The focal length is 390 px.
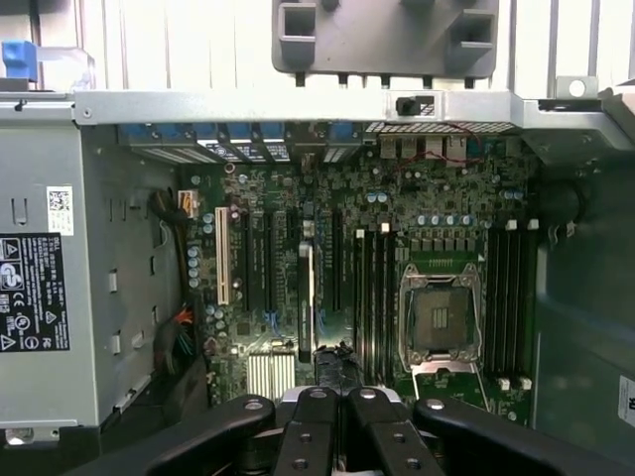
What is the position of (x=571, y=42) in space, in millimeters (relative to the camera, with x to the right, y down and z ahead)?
(244, -192, 369)

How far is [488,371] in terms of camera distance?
1.201 ft

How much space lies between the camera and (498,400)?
374 mm

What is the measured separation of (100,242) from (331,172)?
0.652ft

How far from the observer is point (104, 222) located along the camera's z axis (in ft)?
0.74

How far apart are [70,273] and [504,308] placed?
34.8 centimetres

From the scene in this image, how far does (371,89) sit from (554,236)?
24.0 cm

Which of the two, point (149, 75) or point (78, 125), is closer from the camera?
point (78, 125)

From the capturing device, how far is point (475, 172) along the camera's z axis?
0.35m

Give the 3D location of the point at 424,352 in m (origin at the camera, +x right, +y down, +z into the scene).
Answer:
(0.100, 0.103, 0.364)

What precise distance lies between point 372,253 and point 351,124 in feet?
0.50

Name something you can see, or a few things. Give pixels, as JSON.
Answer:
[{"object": "gpu", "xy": [306, 297]}]

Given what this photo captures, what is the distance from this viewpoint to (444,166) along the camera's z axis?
352 millimetres

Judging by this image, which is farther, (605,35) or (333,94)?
(605,35)

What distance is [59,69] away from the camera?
0.22 meters

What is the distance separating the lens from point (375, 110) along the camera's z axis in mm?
200

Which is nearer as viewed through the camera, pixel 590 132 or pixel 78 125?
pixel 78 125

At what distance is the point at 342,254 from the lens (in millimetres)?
356
